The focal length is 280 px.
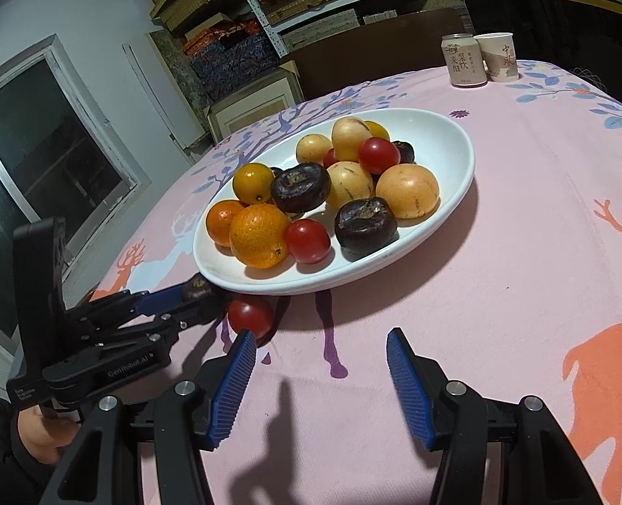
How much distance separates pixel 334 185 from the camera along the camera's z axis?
0.666ft

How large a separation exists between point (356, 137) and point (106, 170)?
5.020 feet

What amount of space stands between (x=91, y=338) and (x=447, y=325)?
0.714ft

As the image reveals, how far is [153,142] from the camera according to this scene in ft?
4.205

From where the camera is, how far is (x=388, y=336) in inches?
4.60

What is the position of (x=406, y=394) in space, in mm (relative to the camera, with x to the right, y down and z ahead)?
(34, 51, 86)

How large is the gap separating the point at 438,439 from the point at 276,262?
0.522 feet

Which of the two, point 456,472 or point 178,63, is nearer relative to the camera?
point 456,472

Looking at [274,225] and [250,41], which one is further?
[250,41]

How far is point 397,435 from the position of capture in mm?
101

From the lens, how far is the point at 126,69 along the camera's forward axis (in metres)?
1.042

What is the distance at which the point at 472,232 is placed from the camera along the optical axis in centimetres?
16.0

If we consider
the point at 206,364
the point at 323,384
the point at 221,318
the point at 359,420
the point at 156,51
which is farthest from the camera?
the point at 156,51

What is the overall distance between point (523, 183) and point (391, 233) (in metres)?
0.123

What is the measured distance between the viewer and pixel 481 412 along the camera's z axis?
0.194 feet

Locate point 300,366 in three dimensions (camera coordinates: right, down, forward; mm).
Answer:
(-7, 65, 151)

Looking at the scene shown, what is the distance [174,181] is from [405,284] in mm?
1570

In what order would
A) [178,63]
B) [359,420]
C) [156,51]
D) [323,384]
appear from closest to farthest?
[359,420], [323,384], [156,51], [178,63]

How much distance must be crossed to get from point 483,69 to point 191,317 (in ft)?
1.680

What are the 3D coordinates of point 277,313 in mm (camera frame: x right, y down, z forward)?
(-23, 42, 187)

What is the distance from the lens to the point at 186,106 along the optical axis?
1424mm

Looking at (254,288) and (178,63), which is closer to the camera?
(254,288)

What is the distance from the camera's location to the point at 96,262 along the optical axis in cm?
104.3
